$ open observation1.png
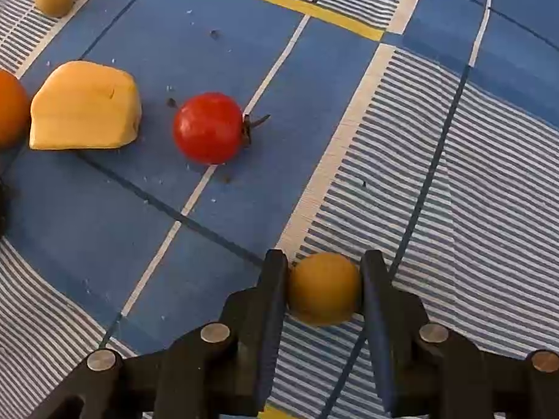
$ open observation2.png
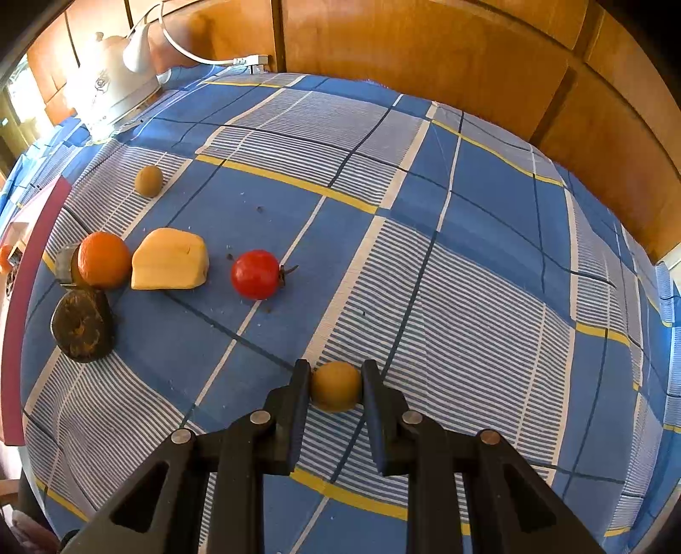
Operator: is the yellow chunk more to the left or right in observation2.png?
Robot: Left
